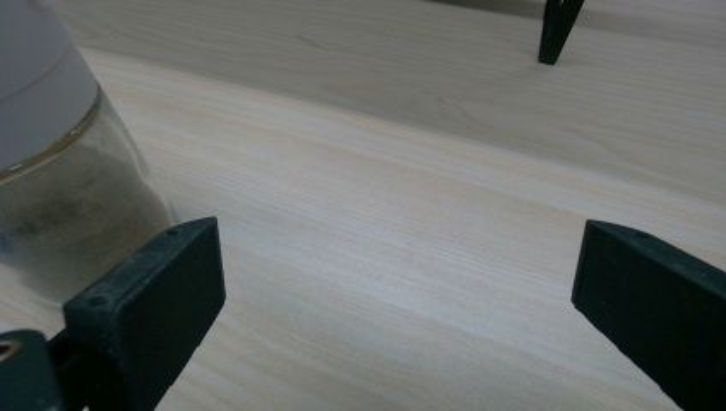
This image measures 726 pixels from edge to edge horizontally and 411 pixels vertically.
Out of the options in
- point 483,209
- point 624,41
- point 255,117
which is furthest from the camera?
point 624,41

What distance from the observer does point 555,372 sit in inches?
4.96

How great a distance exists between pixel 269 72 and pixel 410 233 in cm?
14.9

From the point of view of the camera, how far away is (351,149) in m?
0.194

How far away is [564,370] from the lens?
0.127m

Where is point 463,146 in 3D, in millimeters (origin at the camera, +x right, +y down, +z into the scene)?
(54, -32, 198)

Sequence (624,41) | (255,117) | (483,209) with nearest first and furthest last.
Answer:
1. (483,209)
2. (255,117)
3. (624,41)

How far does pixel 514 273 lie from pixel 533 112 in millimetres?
115

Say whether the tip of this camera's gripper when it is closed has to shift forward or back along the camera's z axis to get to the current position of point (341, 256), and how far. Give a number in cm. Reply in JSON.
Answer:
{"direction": "forward", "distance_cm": 4.1}

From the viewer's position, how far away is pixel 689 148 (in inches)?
7.97

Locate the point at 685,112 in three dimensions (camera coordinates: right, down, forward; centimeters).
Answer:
(19.6, -5.7, 22.3)

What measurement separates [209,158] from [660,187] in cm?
22.5

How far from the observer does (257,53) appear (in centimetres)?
25.5

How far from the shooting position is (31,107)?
0.257 feet

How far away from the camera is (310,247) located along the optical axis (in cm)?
15.6

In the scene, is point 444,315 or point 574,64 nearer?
point 444,315

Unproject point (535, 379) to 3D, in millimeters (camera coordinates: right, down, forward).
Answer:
(59, 58, 125)

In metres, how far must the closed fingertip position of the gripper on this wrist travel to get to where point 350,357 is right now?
0.048

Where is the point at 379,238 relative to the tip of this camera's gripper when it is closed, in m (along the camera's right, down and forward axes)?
(-0.001, 0.006, 0.047)

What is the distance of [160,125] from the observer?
0.204m

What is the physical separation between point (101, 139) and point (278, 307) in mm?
79

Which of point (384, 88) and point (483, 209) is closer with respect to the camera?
point (483, 209)

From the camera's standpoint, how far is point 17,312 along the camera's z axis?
0.431 feet

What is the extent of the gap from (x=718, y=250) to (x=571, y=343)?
89 millimetres

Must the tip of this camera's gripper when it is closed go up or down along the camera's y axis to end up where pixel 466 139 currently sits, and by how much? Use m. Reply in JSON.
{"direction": "up", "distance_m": 0.045}

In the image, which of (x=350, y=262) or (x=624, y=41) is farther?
(x=624, y=41)
